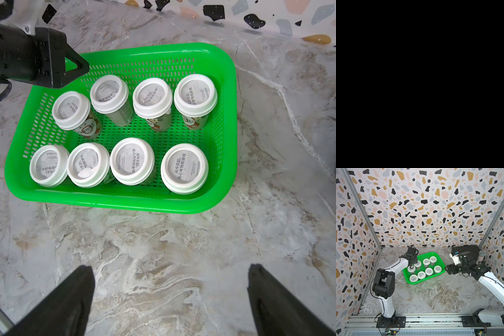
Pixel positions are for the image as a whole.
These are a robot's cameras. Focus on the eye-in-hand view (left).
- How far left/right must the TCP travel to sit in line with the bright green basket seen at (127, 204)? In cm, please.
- From here, 6.0 cm left.
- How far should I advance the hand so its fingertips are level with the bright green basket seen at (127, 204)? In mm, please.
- Around 144 mm forward.
